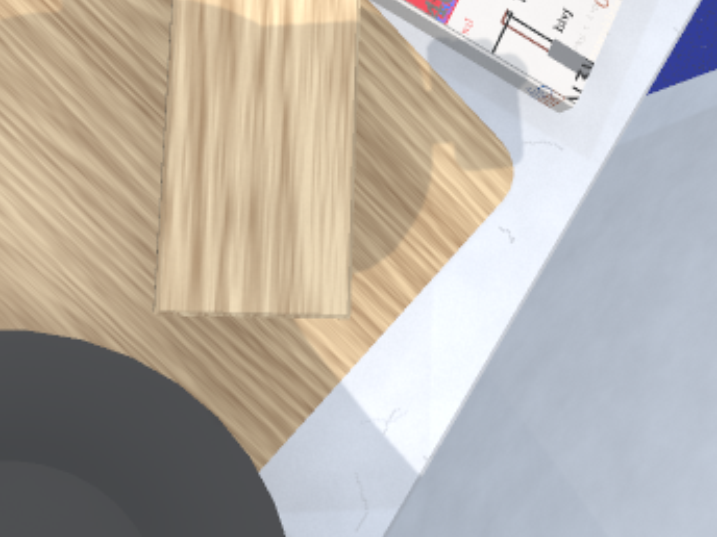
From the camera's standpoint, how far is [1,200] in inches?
7.61

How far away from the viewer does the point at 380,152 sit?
219 mm

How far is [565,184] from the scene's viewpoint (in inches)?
9.24

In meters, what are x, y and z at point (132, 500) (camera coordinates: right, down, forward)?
(-0.055, 0.056, 0.195)

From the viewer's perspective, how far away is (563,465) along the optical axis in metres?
0.688

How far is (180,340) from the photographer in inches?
8.04

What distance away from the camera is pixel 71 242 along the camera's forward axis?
19.8cm

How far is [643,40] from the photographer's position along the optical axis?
0.796ft

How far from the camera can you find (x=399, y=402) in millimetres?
220

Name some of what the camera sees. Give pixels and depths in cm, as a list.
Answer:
- block (259,144): 17.6 cm
